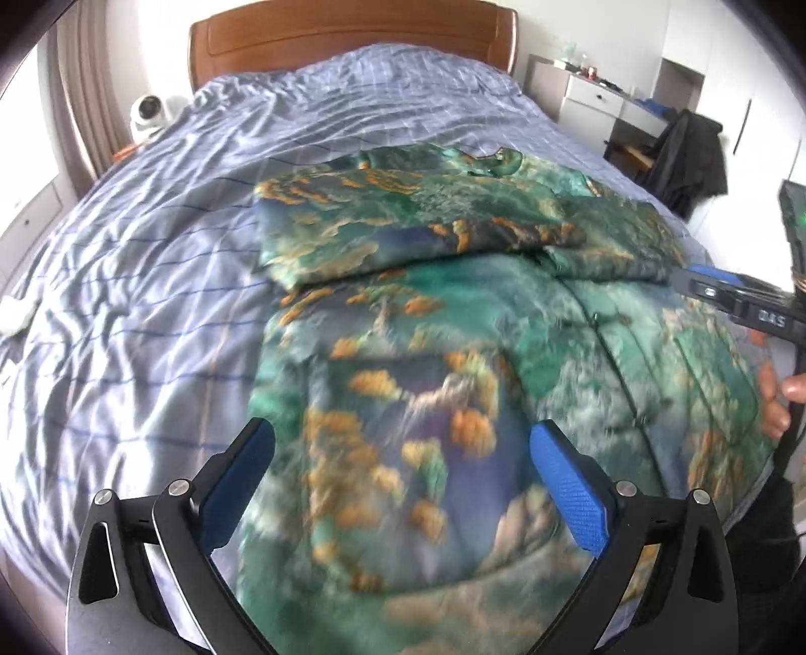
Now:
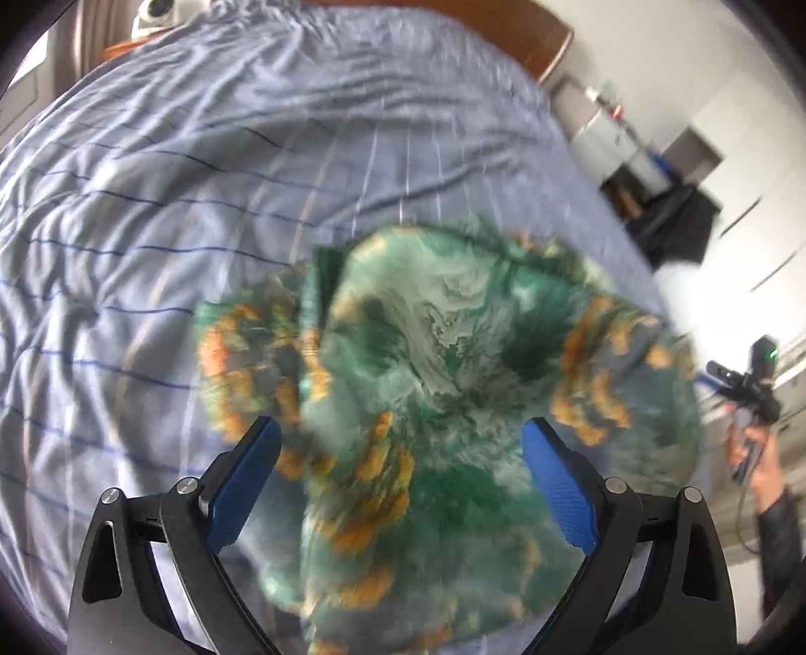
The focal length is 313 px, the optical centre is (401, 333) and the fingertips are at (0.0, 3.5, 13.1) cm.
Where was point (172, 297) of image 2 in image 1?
[177, 289]
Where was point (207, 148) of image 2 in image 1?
[195, 197]
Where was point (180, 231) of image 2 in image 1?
[182, 250]
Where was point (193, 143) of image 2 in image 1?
[185, 196]
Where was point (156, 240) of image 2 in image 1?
[167, 259]
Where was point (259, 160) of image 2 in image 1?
[237, 197]
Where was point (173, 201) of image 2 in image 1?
[178, 236]
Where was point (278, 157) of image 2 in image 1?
[250, 191]
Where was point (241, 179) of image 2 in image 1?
[223, 211]
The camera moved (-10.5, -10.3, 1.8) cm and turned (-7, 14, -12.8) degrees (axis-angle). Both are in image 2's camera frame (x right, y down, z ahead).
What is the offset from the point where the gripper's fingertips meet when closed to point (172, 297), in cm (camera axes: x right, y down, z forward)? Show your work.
In image 1: (177, 289)
Lens distortion: too large to triangulate
Estimated depth ≈ 15.6 cm
Right of the camera ≈ -14.3 cm
Down from the camera ≈ -2.3 cm
Offset = (right, down, depth) - fingertips = (-14.3, -2.3, 15.6) - (0.0, 3.5, 13.1) = (-14.3, -5.8, 2.5) cm
Would the fingertips close on that exact spot? no
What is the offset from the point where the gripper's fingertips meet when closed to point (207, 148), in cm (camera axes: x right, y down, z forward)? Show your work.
In image 1: (195, 197)
Lens distortion: too large to triangulate
Estimated depth ≈ 19.0 cm
Right of the camera ≈ -16.3 cm
Down from the camera ≈ -15.5 cm
Offset = (right, down, depth) - fingertips = (-16.3, -15.5, 19.0) - (0.0, 3.5, 13.1) = (-16.3, -19.0, 5.9) cm
Would the fingertips close on that exact spot? no
